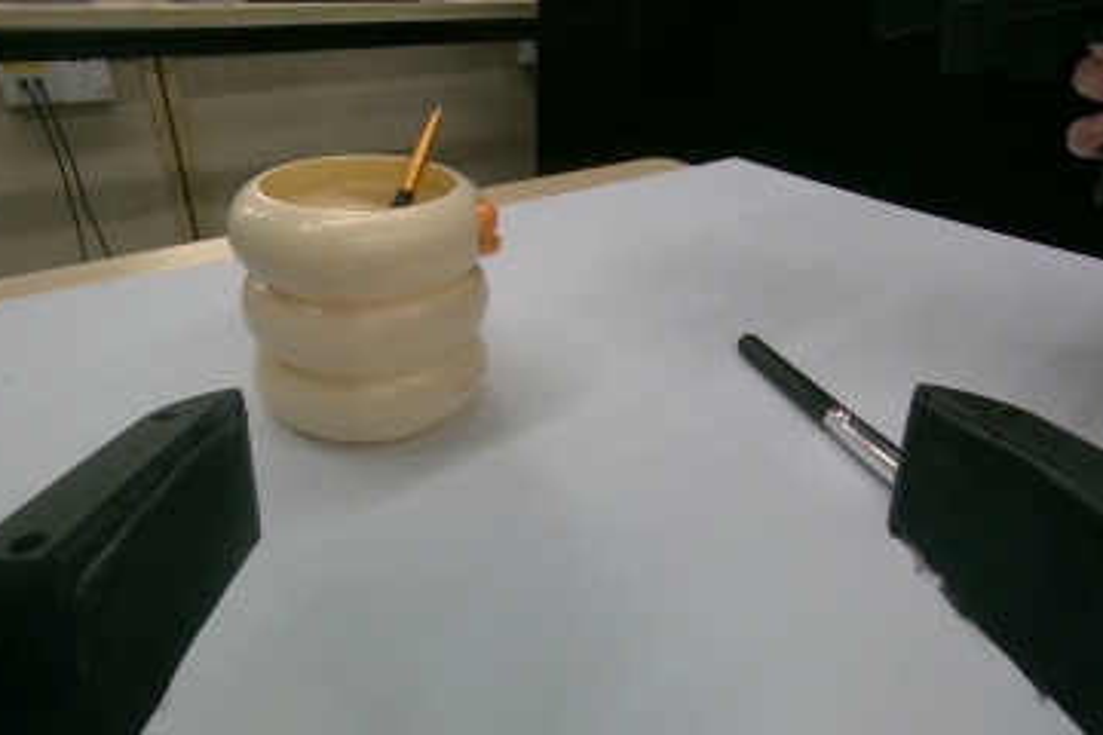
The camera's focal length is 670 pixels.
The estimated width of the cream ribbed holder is 95 mm.
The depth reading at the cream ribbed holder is 240 mm.
